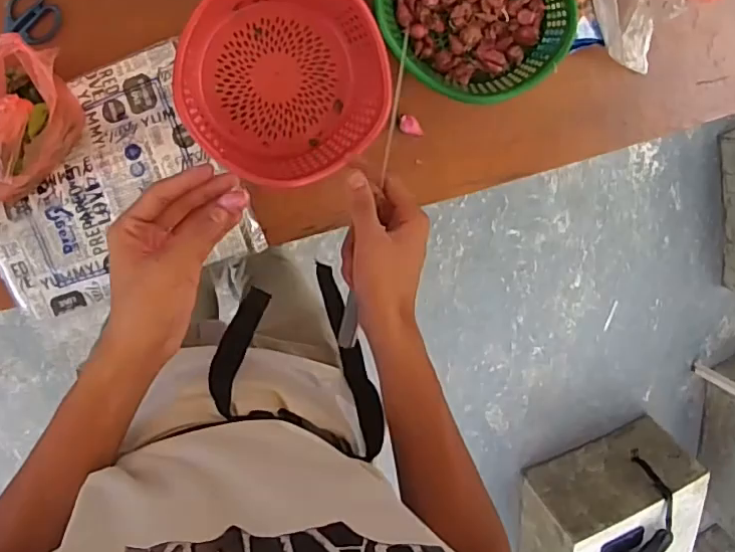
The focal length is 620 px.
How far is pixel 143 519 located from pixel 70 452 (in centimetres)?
9.8

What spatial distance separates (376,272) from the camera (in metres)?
0.48

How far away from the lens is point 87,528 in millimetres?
320

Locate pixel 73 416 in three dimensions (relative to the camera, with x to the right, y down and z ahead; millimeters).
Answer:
(-203, 106, 398)

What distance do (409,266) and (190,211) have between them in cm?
17.8

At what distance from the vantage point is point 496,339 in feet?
5.71

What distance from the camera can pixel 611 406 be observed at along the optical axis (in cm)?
194.5

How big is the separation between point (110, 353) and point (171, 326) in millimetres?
47

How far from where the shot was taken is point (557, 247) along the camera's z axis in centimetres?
169.8

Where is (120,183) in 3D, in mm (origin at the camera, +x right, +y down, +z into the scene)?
(-267, -99, 626)

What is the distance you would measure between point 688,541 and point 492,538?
1827 mm

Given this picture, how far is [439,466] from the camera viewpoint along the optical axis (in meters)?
0.47

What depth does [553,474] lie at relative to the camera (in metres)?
1.87

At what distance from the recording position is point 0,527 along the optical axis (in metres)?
0.36

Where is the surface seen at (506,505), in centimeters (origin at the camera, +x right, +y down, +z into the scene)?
(53.1, 80.7, 206.4)

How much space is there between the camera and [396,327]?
0.48 m

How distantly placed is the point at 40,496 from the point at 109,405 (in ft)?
0.29
